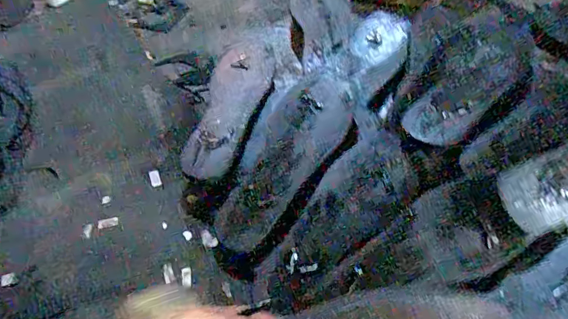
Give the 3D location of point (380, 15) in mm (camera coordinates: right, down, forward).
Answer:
(152, -227, 697)

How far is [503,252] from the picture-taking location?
0.443 metres

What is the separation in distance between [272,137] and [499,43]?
0.315 meters

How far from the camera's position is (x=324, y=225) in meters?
0.503

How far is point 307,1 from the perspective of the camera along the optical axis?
0.757 metres

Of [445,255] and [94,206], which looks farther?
[94,206]

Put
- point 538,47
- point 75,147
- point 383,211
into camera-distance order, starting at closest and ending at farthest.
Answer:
point 383,211
point 538,47
point 75,147

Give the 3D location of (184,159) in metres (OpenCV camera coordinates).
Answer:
(-0.134, 0.000, 0.595)

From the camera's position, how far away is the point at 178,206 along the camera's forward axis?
22.58 inches

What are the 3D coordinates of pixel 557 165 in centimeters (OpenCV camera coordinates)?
(28.7, 0.7, 46.3)

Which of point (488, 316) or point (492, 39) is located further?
point (492, 39)

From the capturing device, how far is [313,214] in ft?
1.680

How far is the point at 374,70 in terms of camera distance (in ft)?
2.168

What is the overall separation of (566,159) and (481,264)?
0.145 metres

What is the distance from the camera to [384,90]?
2.067 feet

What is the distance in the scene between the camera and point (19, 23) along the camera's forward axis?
0.606 metres

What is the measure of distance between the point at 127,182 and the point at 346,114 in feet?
1.001

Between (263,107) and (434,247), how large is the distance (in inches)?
11.34

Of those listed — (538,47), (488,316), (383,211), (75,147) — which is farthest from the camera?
(75,147)

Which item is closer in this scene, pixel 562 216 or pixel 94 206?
pixel 562 216

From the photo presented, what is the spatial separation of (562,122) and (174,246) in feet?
1.554

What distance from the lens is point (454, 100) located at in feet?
1.710

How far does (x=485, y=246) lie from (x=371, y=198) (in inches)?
4.97
